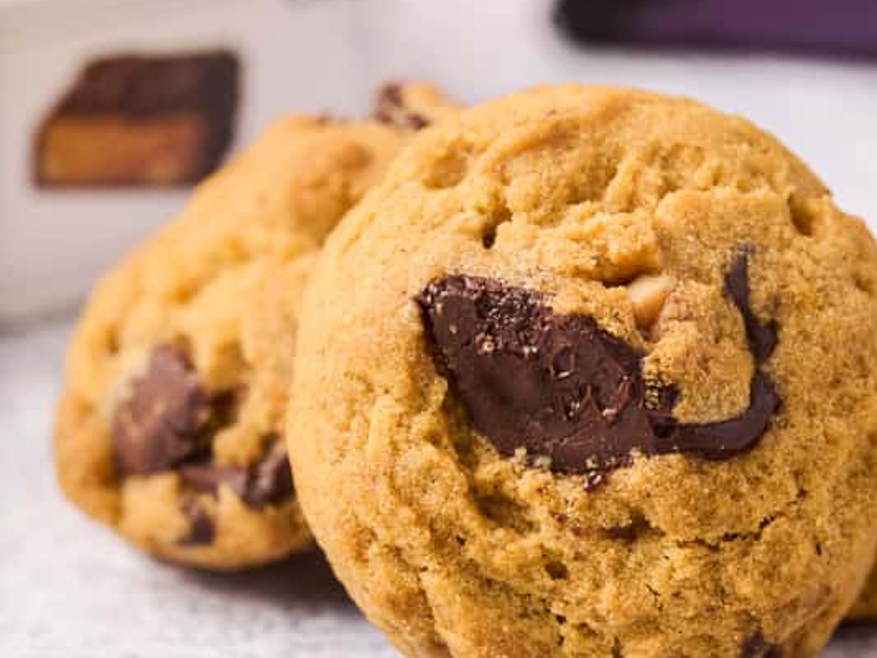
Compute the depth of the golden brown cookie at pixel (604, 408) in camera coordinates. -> 35.0 centimeters.
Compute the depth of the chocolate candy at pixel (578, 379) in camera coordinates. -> 35.0 centimeters.
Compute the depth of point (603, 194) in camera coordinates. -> 36.2 centimeters.
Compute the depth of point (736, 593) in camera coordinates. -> 35.5 centimeters.
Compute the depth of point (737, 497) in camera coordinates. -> 35.3 centimeters.
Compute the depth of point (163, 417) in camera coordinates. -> 39.1 centimeters.
